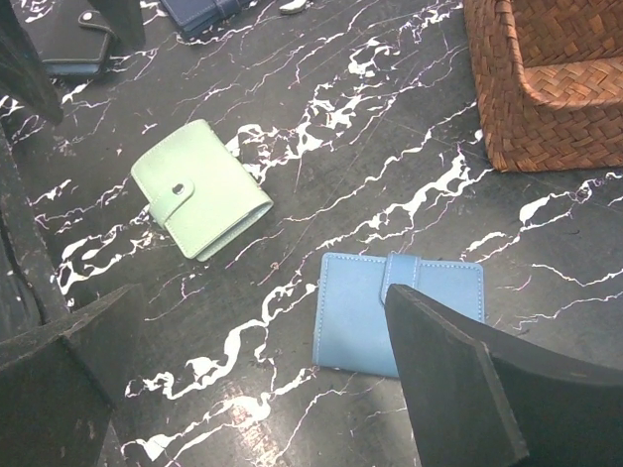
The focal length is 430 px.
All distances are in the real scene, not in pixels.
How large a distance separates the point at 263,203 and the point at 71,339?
0.24 metres

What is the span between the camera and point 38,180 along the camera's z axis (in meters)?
0.38

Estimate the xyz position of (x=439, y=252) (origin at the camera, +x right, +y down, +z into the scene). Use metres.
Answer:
(0.090, 0.013, 0.316)

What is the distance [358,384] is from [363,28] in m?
0.30

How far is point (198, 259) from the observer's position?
33.2cm

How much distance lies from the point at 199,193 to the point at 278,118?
0.10 m

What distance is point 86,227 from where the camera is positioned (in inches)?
14.05

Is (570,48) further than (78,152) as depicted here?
No

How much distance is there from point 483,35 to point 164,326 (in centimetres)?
31.7

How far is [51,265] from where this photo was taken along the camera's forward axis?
0.35 meters

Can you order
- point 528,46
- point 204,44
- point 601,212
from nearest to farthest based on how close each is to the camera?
point 601,212 → point 528,46 → point 204,44

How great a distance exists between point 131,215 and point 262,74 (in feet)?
0.57

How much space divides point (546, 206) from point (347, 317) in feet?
0.54

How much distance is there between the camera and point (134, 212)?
35.6 cm

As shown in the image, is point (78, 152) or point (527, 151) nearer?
point (527, 151)

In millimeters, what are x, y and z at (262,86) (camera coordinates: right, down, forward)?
(-45, -132, 386)

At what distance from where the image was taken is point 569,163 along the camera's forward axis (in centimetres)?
31.5

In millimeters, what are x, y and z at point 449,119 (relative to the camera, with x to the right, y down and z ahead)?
(108, -90, 352)

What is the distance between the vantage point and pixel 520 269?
30.6cm

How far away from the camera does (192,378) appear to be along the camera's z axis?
303 mm

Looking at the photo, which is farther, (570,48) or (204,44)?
(204,44)

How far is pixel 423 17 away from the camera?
0.39 m

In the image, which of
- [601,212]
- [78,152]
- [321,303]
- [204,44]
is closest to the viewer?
[321,303]
